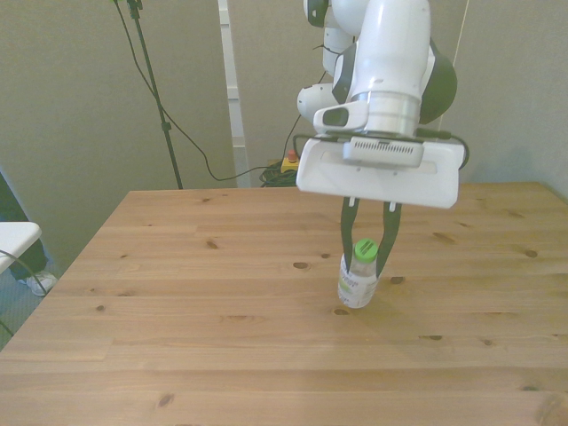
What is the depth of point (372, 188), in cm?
43.8
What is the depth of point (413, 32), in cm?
39.9
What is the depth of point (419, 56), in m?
0.41
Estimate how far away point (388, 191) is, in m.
0.43
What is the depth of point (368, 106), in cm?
41.4
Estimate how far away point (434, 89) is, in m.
0.49
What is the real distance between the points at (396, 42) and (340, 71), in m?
0.10
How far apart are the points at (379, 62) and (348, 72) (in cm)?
6.4
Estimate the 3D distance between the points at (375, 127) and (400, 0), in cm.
14.7
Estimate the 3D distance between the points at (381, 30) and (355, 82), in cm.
7.0
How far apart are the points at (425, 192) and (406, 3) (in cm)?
21.9
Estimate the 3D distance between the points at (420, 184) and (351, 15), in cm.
37.2
